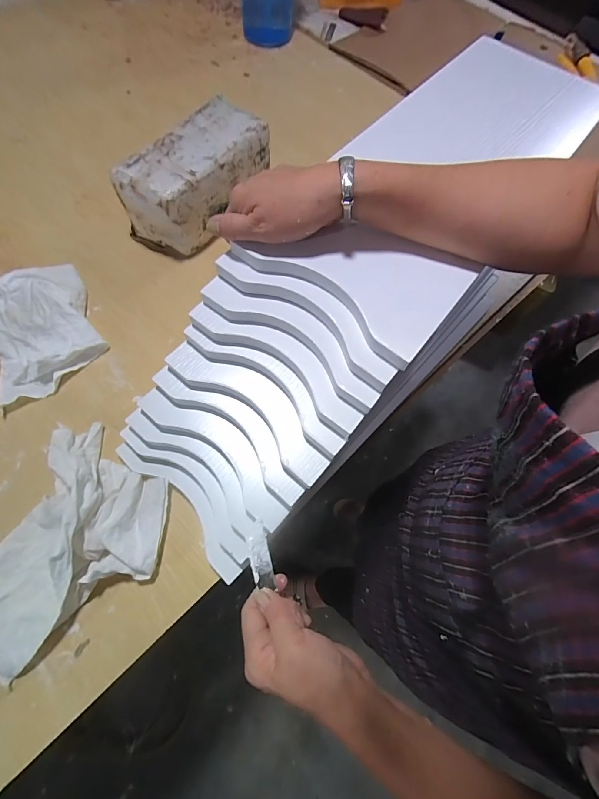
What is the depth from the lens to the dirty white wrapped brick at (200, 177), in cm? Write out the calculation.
Edges: (131, 229), (269, 131)
Physical span parallel to the image plane ≈ 24.7 cm
Apparent span = √((269 − 131)² + (229 − 131)²) = 169 px
Focal length ≈ 350 px
Distance = focal length × physical span / apparent span = 350 × 24.7 / 169 = 51.2 cm
